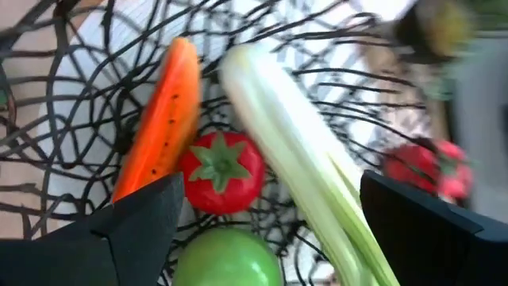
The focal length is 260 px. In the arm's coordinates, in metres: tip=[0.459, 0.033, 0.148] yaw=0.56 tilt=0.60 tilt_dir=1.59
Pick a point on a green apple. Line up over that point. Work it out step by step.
Green apple: pixel (230, 258)
Spot straight below the gripper: (229, 184)
Offset right in the image: about 0.001 m
Offset up in the image: about -0.051 m
Image right, in the arm's axes = (cos(yaw), sin(yaw)) = (cos(0.56), sin(0.56)) = (0.847, 0.531)
Image up, in the arm's axes = (-sin(yaw), cos(yaw)) = (-0.531, 0.847)
Move = offset right * image right + offset up * image up = 0.001 * (0.847, 0.531) + (-0.051) * (-0.531, 0.847) = (0.028, -0.043) m
Goal = tip + move = (0.459, 0.033) + (0.028, -0.043) = (0.487, -0.010) m
Length of the move = sqrt(0.028^2 + (-0.043)^2) = 0.051 m
Lined up before the move (within 0.02 m)? 0.051 >= 0.02, so no
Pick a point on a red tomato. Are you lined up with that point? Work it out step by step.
Red tomato: pixel (221, 171)
Spot straight below the gripper: (229, 184)
Offset right in the image: about -0.006 m
Offset up in the image: about 0.009 m
Image right, in the arm's axes = (cos(yaw), sin(yaw)) = (cos(0.56), sin(0.56)) = (0.847, 0.531)
Image up, in the arm's axes = (-sin(yaw), cos(yaw)) = (-0.531, 0.847)
Move = offset right * image right + offset up * image up = -0.006 * (0.847, 0.531) + 0.009 * (-0.531, 0.847) = (-0.010, 0.004) m
Goal = tip + move = (0.459, 0.033) + (-0.010, 0.004) = (0.449, 0.037) m
Length of the move = sqrt((-0.010)^2 + 0.004^2) = 0.011 m
Lined up (within 0.02 m)? 0.011 < 0.02, so yes
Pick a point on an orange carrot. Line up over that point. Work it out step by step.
Orange carrot: pixel (159, 119)
Spot straight below the gripper: (229, 184)
Offset right in the image: about -0.050 m
Offset up in the image: about 0.042 m
Image right, in the arm's axes = (cos(yaw), sin(yaw)) = (cos(0.56), sin(0.56)) = (0.847, 0.531)
Image up, in the arm's axes = (-sin(yaw), cos(yaw)) = (-0.531, 0.847)
Move = offset right * image right + offset up * image up = -0.050 * (0.847, 0.531) + 0.042 * (-0.531, 0.847) = (-0.065, 0.009) m
Goal = tip + move = (0.459, 0.033) + (-0.065, 0.009) = (0.394, 0.042) m
Length of the move = sqrt((-0.065)^2 + 0.009^2) = 0.066 m
Lined up before the move (within 0.02 m)? 0.066 >= 0.02, so no
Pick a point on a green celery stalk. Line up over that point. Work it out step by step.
Green celery stalk: pixel (302, 151)
Spot straight below the gripper: (229, 184)
Offset right in the image: about 0.046 m
Offset up in the image: about 0.023 m
Image right, in the arm's axes = (cos(yaw), sin(yaw)) = (cos(0.56), sin(0.56)) = (0.847, 0.531)
Image up, in the arm's axes = (-sin(yaw), cos(yaw)) = (-0.531, 0.847)
Move = offset right * image right + offset up * image up = 0.046 * (0.847, 0.531) + 0.023 * (-0.531, 0.847) = (0.027, 0.044) m
Goal = tip + move = (0.459, 0.033) + (0.027, 0.044) = (0.486, 0.077) m
Length of the move = sqrt(0.027^2 + 0.044^2) = 0.052 m
Lined up before the move (within 0.02 m)? 0.052 >= 0.02, so no
